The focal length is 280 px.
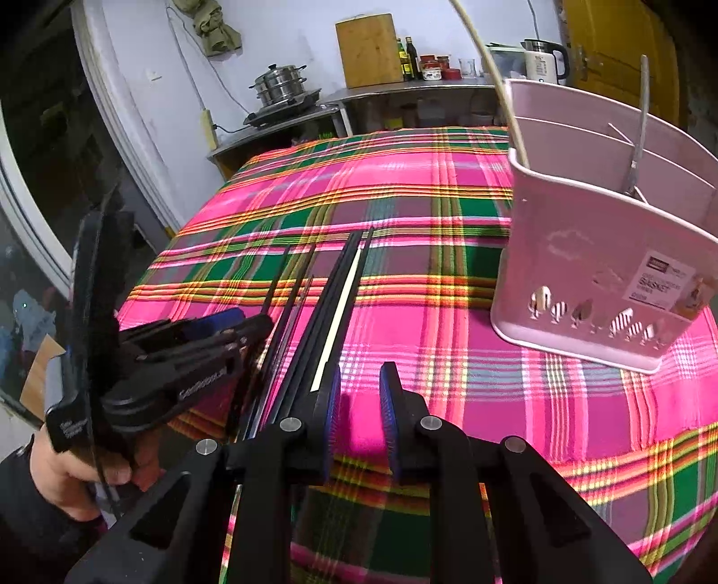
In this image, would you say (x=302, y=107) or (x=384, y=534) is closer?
(x=384, y=534)

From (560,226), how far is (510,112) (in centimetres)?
5.4

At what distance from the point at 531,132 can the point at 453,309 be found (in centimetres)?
12.4

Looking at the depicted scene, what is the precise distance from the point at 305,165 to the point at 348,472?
474 millimetres

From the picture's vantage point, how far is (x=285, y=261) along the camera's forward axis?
0.871ft

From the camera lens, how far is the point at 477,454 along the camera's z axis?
6.7 centimetres

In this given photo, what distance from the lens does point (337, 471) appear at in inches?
5.17

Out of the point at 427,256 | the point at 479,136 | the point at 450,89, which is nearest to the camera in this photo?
the point at 427,256

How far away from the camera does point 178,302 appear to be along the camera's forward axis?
0.909ft

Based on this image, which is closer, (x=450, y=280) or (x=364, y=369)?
(x=364, y=369)

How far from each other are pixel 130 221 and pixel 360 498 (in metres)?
0.177

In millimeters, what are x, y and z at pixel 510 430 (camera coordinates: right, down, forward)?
(82, 69, 120)

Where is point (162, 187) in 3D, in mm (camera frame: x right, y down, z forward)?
(-910, -535, 980)

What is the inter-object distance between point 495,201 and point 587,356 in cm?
18.3

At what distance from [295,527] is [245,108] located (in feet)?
6.237

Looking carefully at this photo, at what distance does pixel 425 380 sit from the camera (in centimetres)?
15.4

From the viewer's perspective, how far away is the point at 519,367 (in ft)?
0.466

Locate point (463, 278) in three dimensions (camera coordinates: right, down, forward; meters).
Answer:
(0.080, -0.018, 0.196)

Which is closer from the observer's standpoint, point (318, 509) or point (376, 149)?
point (318, 509)

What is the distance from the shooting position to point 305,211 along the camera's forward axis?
1.030 ft

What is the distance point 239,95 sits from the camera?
123.7 centimetres

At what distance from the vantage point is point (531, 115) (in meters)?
0.117

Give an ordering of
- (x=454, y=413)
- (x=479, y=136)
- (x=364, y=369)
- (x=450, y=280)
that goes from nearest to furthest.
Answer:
(x=454, y=413) < (x=364, y=369) < (x=450, y=280) < (x=479, y=136)
